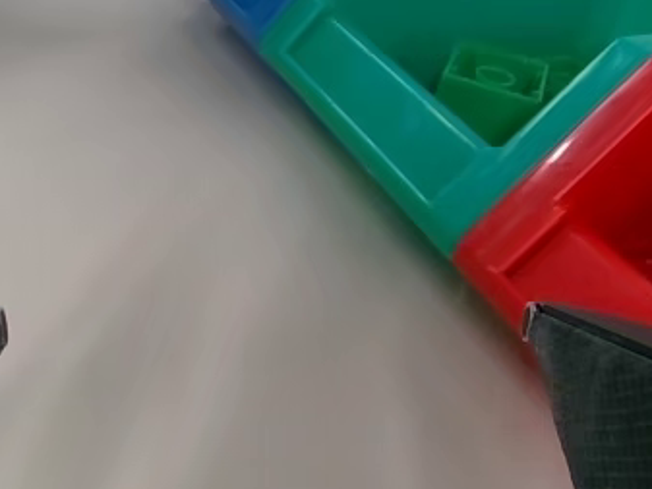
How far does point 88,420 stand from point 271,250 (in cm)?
8.2

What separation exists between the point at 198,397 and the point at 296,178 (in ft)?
0.337

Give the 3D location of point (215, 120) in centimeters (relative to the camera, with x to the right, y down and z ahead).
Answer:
(-4.3, -4.8, 29.4)

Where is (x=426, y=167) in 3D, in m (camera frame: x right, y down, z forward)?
(0.028, -0.022, 0.226)

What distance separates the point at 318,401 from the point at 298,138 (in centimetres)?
12.4

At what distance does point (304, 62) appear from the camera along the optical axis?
0.269 metres

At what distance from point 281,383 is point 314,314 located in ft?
0.090

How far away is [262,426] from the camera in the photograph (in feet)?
0.609

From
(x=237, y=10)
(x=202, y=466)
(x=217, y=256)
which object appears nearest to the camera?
(x=202, y=466)

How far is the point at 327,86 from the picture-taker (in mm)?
260

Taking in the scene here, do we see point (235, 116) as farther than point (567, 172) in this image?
Yes

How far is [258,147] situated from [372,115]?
0.054 m

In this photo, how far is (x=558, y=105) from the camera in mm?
200

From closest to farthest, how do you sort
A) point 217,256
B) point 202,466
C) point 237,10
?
point 202,466 < point 217,256 < point 237,10

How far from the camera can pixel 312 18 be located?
10.47 inches

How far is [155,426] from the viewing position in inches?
7.10

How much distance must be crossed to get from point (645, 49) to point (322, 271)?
102mm

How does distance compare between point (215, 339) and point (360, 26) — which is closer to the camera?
point (215, 339)

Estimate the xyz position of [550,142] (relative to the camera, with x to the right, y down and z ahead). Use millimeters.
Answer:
(55, -25, 197)

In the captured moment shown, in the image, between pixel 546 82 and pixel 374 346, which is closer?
pixel 374 346

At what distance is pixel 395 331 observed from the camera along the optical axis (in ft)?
0.711

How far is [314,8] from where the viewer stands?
0.870 feet

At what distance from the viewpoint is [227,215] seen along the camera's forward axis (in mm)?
247
